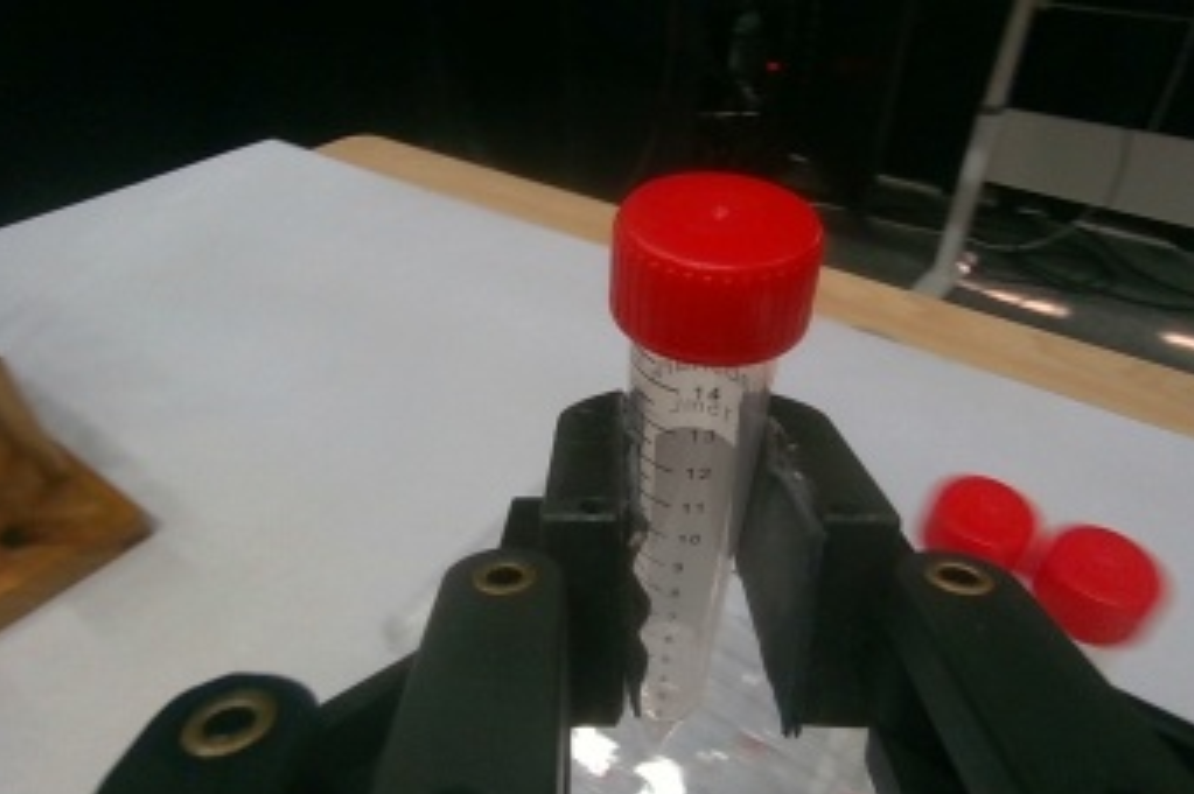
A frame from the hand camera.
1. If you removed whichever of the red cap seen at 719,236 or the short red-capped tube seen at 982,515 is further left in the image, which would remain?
the short red-capped tube
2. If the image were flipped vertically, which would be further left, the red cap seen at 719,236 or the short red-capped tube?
the red cap
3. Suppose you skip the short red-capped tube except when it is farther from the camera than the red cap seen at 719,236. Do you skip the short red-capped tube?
no
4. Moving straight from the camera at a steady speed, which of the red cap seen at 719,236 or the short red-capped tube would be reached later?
the short red-capped tube
